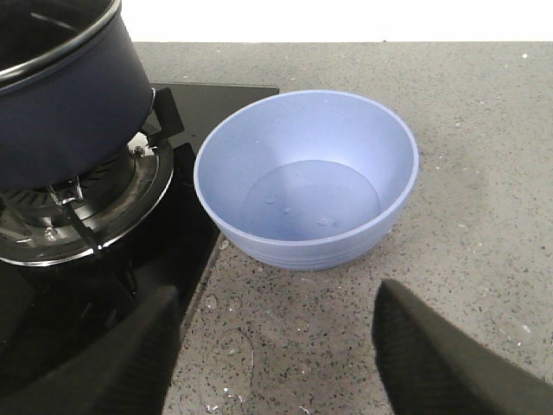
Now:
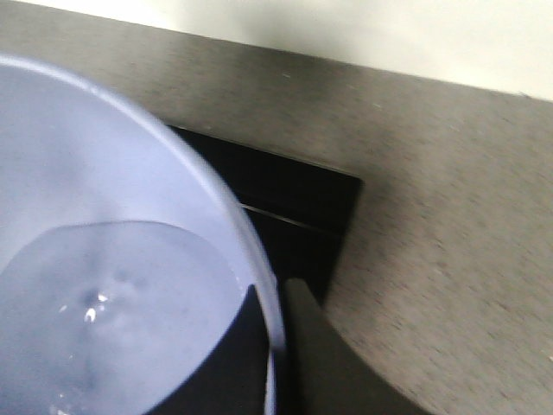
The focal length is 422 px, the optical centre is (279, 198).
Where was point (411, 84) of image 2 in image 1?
[308, 45]
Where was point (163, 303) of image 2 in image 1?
out of view
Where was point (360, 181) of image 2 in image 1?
[277, 89]
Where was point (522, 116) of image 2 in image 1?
[383, 49]
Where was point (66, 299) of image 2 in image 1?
out of view
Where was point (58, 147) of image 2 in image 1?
out of view
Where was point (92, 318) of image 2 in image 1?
out of view
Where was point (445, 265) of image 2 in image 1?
hidden
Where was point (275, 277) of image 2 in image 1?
hidden
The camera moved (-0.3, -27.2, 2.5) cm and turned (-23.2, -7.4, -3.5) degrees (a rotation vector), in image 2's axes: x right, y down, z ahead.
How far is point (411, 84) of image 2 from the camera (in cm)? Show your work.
Same point in image 1: (308, 45)
Lens distortion: small
With the camera's turn undone = (308, 45) rotated by (23.2, 7.4, 3.5) degrees = (400, -200)
Parallax in y = -200 − 84 = -284 px
Pixels from centre = -200 − 198 = -398 px
Depth = (focal length × move down − pixels from centre × move ahead) ÷ parallax = (422 × (-27.2) − (-398) × 2.5) ÷ (-284) = (-11478.4 − (-995)) ÷ (-284) = -10483.4 ÷ (-284) = 36.9 cm
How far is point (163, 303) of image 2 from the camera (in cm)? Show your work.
Same point in image 1: out of view, so can't triangulate
Depth by eye ≈ 14.5 cm
